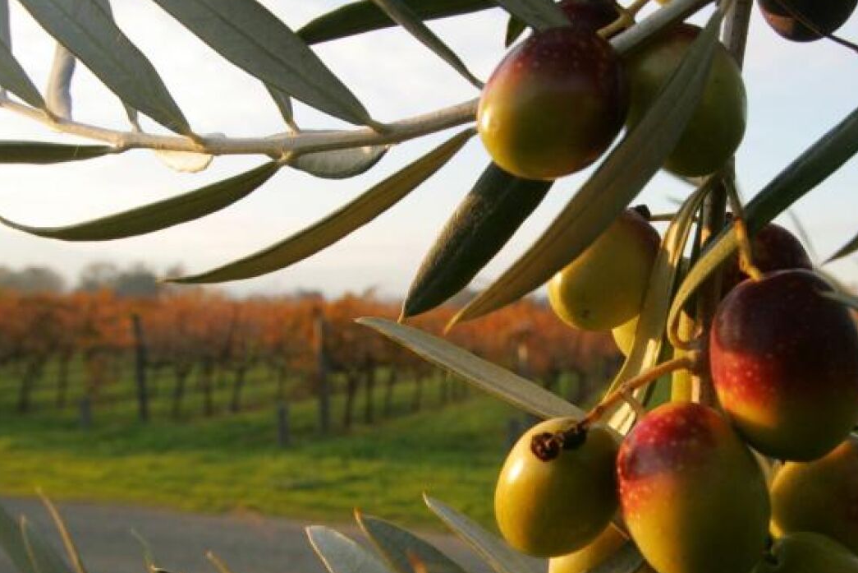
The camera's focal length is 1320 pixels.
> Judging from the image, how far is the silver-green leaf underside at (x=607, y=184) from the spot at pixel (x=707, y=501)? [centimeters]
My estimate is 3.7 centimeters.
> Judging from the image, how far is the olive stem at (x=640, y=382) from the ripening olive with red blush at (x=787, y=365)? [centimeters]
My estimate is 2.2 centimeters.
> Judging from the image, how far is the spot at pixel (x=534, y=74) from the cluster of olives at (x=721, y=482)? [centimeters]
My estimate is 5.0 centimeters.
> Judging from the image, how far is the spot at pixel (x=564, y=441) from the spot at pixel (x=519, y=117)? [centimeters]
My estimate is 4.0 centimeters.
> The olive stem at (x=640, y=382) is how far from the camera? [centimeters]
Approximately 16.3 centimeters.
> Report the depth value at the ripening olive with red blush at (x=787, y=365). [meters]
0.146 meters.
